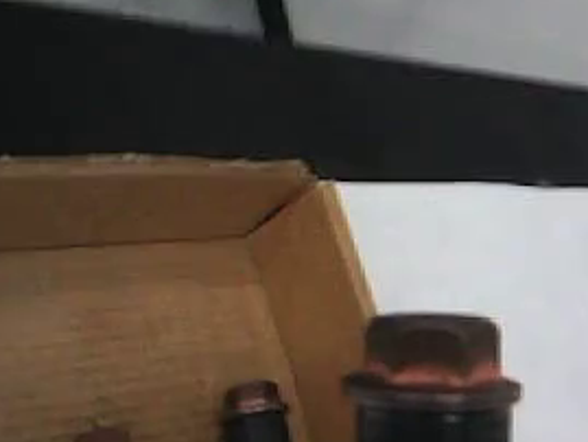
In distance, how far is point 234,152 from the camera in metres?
0.361

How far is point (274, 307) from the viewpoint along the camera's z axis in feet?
1.103

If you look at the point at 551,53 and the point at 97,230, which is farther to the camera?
the point at 551,53

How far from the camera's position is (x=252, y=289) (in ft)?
1.108

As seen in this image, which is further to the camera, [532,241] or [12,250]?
[532,241]

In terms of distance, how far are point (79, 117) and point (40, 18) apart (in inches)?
1.38

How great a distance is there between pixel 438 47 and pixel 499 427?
103.8 centimetres

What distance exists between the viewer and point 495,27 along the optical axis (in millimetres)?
1041

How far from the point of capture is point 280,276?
0.333 meters

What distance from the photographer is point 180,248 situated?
1.089 feet

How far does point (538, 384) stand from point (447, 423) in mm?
286

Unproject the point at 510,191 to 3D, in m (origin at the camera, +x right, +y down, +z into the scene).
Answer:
(0.085, -0.012, 0.418)

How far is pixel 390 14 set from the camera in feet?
3.909

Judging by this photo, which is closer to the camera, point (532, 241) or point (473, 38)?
point (532, 241)

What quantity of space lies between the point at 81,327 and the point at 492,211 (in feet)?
0.562

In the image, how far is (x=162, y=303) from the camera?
32.1cm

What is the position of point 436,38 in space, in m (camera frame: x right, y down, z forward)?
(0.148, -0.191, 1.119)

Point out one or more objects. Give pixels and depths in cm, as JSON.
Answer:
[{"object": "sleeved bolt", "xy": [429, 403], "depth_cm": 10.7}, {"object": "cardboard box", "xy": [27, 237], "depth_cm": 30.4}]
